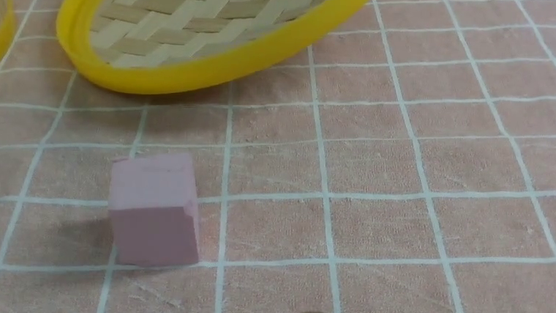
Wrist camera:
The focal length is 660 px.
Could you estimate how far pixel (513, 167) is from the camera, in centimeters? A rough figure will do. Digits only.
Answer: 33
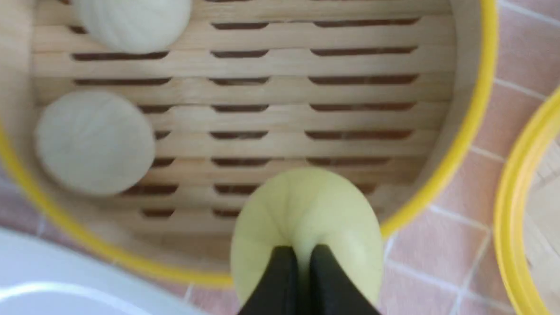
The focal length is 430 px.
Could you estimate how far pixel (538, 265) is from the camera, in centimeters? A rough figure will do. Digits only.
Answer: 23
